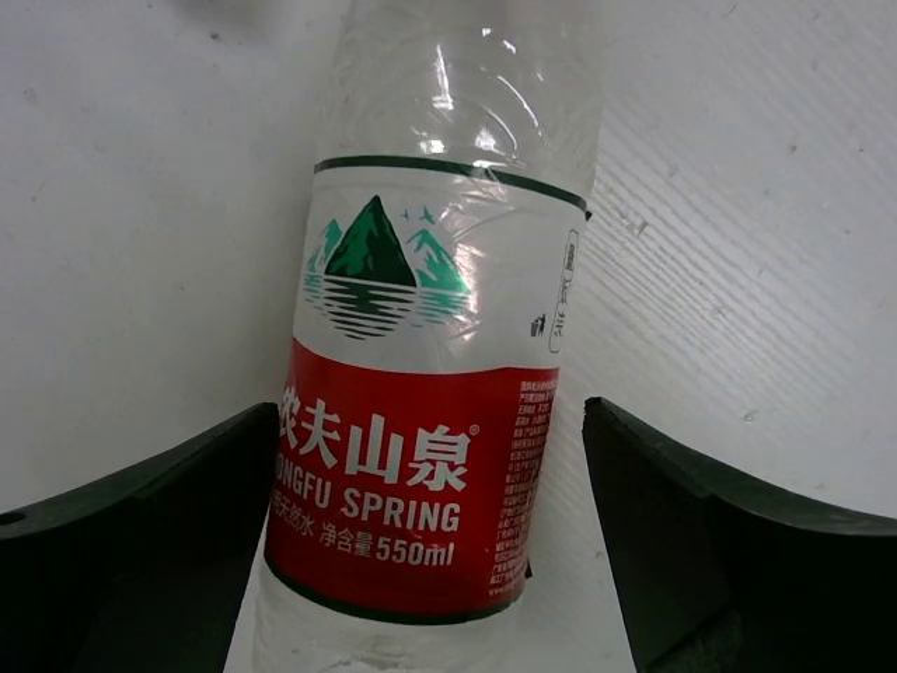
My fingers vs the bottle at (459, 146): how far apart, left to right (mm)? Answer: right by 7
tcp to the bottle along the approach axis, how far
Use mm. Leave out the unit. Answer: 19
